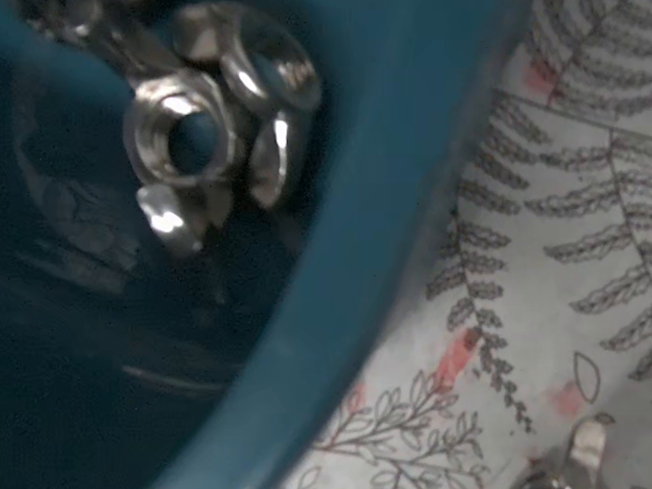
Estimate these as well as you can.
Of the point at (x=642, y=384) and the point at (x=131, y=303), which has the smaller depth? Between the point at (x=642, y=384) and the point at (x=131, y=303), the one that comes first in depth is the point at (x=642, y=384).
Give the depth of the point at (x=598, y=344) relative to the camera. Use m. Judging by eye, the point at (x=598, y=344) is 0.093 meters from the camera.
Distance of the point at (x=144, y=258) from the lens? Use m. Along the camera's viewing axis, the point at (x=144, y=258) is 0.121 meters out.
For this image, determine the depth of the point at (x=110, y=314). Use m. Judging by eye, the point at (x=110, y=314) is 0.123 meters from the camera.
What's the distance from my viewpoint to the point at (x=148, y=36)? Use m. The distance between the lens and the point at (x=148, y=36) is 0.115 meters.
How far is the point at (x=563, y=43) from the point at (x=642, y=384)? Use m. The distance from the point at (x=563, y=43) to the point at (x=642, y=384) is 0.055 meters.
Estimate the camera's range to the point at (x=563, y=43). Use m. The depth of the point at (x=563, y=43) is 0.099 meters.
